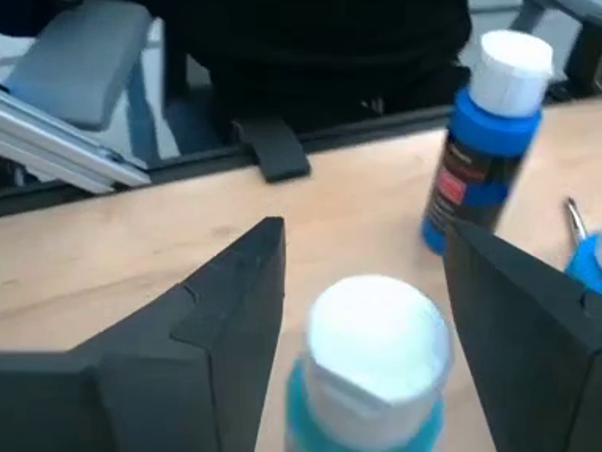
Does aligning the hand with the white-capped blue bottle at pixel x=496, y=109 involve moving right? yep
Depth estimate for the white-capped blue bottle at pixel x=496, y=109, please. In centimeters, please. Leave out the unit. 18.8
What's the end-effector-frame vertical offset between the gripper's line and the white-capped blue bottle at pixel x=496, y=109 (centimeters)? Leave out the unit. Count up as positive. +1.7
